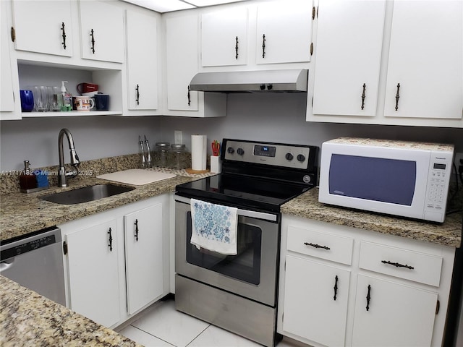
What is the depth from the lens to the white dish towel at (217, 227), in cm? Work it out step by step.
Edges: (213, 203), (213, 252)
Physical span across the view ≈ 28.9 cm
Span in the image = 252 − 203 = 49 px
Focal length ≈ 360 px
Distance from the camera = focal length × physical span ÷ span in the image = 360 × 28.9 ÷ 49 = 212.3 cm
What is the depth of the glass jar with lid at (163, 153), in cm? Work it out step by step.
Edges: (162, 142), (160, 167)
Physical span across the view ≈ 21.7 cm
Span in the image = √((162 − 160)² + (167 − 142)²) = 25 px
Distance from the camera = focal length × physical span ÷ span in the image = 360 × 21.7 ÷ 25 = 312.5 cm
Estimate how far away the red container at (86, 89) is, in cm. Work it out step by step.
Edges: (76, 89), (98, 86)
Physical span across the view ≈ 15.5 cm
Span in the image = √((98 − 76)² + (89 − 86)²) = 22 px
Distance from the camera = focal length × physical span ÷ span in the image = 360 × 15.5 ÷ 22 = 253.6 cm
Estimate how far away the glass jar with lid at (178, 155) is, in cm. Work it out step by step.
Edges: (179, 143), (179, 169)
Physical span across the view ≈ 21.9 cm
Span in the image = 169 − 143 = 26 px
Distance from the camera = focal length × physical span ÷ span in the image = 360 × 21.9 ÷ 26 = 303.2 cm
